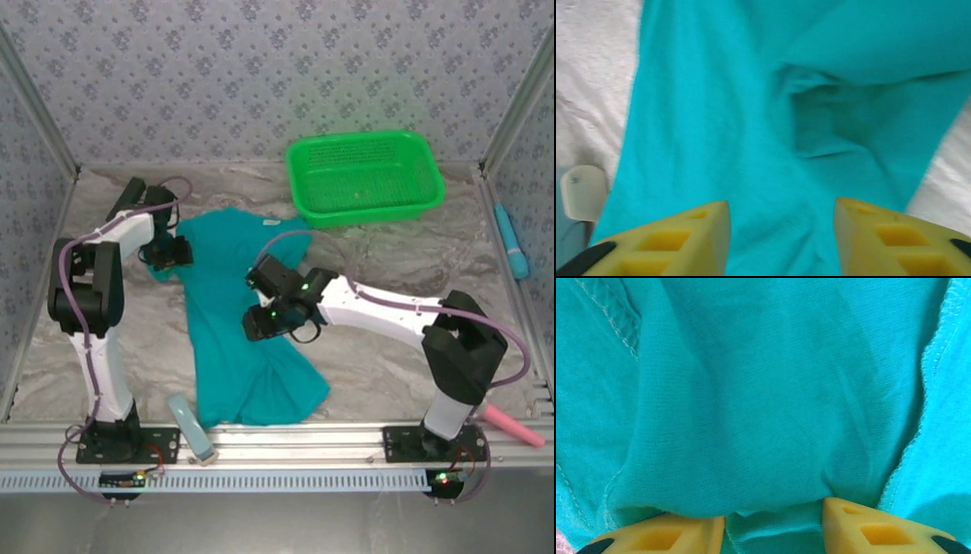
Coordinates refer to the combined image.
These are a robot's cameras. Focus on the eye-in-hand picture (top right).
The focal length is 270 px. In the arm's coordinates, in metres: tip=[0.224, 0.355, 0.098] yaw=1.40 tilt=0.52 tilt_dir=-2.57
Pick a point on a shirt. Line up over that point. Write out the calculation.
Shirt: pixel (730, 82)
Spot straight below the gripper: (823, 163)
Gap right in the image ≈ -0.060 m
Gap up in the image ≈ 0.048 m
Image right, in the arm's axes = (cos(yaw), sin(yaw)) = (cos(1.40), sin(1.40)) = (0.170, 0.985)
Image up, in the arm's axes = (-sin(yaw), cos(yaw)) = (-0.985, 0.170)
Move = gap right * image right + gap up * image up = -0.060 * (0.170, 0.985) + 0.048 * (-0.985, 0.170) = (-0.057, -0.051) m
Goal = tip + move = (0.224, 0.355) + (-0.057, -0.051) = (0.167, 0.304) m
Length of the move = sqrt((-0.057)^2 + (-0.051)^2) = 0.076 m
Lined up before moving (within 0.02 m)? 0.076 >= 0.02, so no
